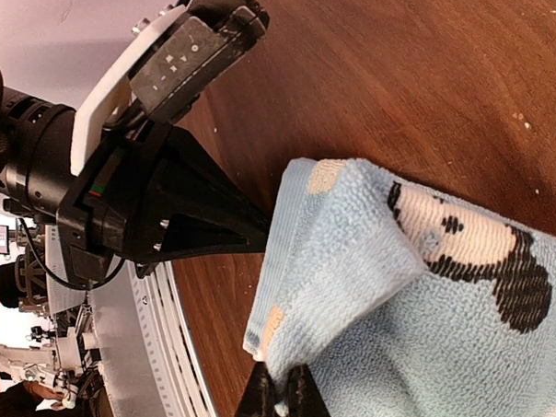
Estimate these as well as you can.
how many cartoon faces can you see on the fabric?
There is one cartoon face visible.
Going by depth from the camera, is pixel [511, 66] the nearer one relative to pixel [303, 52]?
yes
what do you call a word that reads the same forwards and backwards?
A palindrome
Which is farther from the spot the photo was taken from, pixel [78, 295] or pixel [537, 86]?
pixel [78, 295]
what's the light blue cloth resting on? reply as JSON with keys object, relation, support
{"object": "light blue cloth", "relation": "on", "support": "brown wood-look tabletop"}
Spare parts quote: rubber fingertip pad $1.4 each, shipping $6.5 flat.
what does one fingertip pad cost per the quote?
$1.4 each
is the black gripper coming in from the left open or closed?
It looks closed, with its tip at the edge of the towel.
